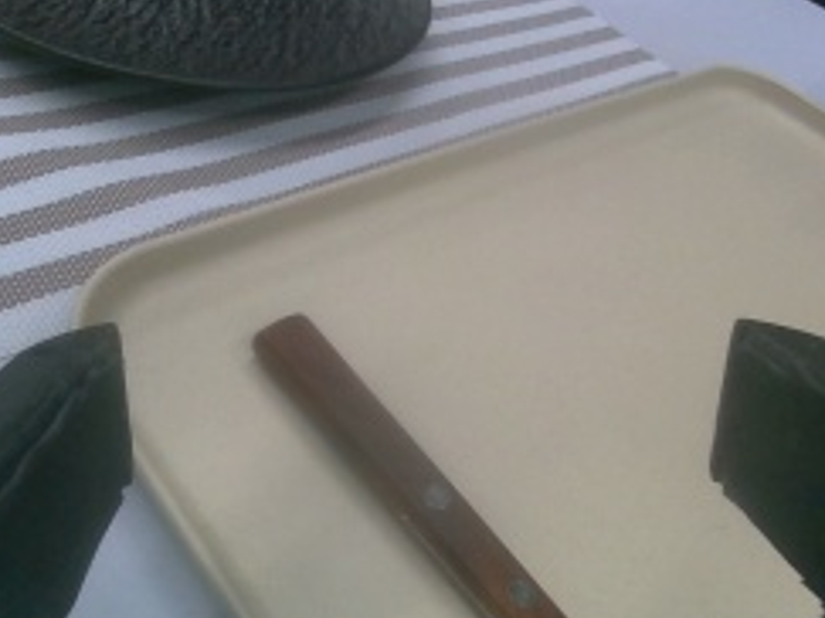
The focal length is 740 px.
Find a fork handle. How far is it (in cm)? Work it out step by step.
Pixel: (395, 487)
Edges: (390, 504), (433, 466)
Size in pixels = √((433 - 390)² + (504 - 466)²) = 57 px
Real size ≈ 1.4 cm
Distance from the camera = focal length × real size / size in pixels = 740 × 1.4 / 57 = 18.2 cm
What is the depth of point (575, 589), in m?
0.17
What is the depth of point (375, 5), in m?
0.32
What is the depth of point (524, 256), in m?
0.25
